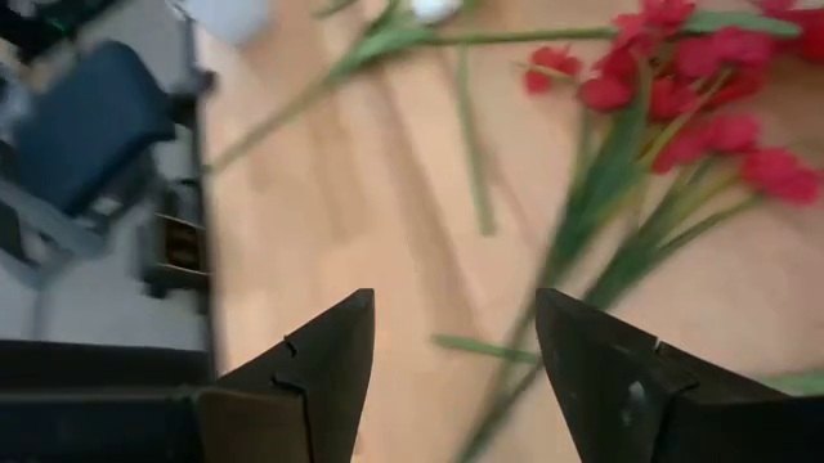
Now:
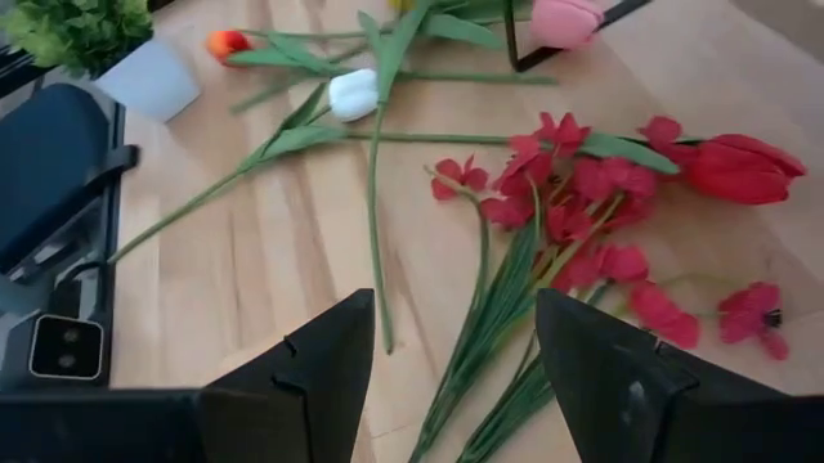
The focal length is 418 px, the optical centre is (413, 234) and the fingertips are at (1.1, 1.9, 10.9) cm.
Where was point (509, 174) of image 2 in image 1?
[616, 49]
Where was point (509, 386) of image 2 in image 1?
[612, 259]
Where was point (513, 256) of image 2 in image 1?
[613, 138]
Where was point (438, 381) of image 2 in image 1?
[538, 259]
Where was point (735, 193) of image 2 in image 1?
out of view
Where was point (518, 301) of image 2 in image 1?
[619, 180]
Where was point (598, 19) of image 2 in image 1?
out of view
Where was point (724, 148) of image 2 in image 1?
out of view
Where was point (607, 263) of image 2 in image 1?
[715, 135]
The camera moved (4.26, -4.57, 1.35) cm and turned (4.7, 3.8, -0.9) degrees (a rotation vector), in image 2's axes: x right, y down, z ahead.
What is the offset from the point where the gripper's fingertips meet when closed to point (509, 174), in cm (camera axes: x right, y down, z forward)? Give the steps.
Match in image 1: (616, 49)
Lens distortion: small
Corrected for the turn = (616, 49) rotated by (-4.7, -3.8, 0.9) degrees = (580, 96)
Disparity in y = 96 - 174 = -78 px
Pixels from centre = 96 - 234 = -138 px
Depth = (focal length * move down - pixels from centre * move ahead) / disparity = (418 * (-4.57) - (-138) * 1.35) / (-78) = (-1910.26 - (-186.3)) / (-78) = -1723.96 / (-78) = 22.1 cm
Right of the camera = (x - centre x) * depth / focal length = (509 - 413) * 22.1 / 418 = 5.1 cm
Down from the camera = (y - centre y) * depth / focal length = (174 - 234) * 22.1 / 418 = -3.2 cm
Offset = (right, down, depth) - fingertips = (5.1, -3.2, 22.1) - (1.1, 1.9, 10.9) = (4.0, -5.1, 11.2) cm
Between the fingers? no
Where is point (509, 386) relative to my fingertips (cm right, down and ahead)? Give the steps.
Match in image 1: (612, 259)
Lens distortion: small
Corrected for the turn = (612, 259) rotated by (-4.7, -3.8, 0.9) degrees = (580, 295)
Disparity in y = 295 - 386 = -91 px
Pixels from centre = 295 - 234 = 61 px
Depth = (focal length * move down - pixels from centre * move ahead) / disparity = (418 * (-4.57) - 61 * 1.35) / (-91) = (-1910.26 - 82.35) / (-91) = -1992.61 / (-91) = 21.9 cm
Right of the camera = (x - centre x) * depth / focal length = (509 - 413) * 21.9 / 418 = 5.0 cm
Down from the camera = (y - centre y) * depth / focal length = (386 - 234) * 21.9 / 418 = 8.0 cm
Offset = (right, down, depth) - fingertips = (5.0, 8.0, 21.9) - (1.1, 1.9, 10.9) = (3.9, 6.1, 11.0) cm
Between the fingers? no
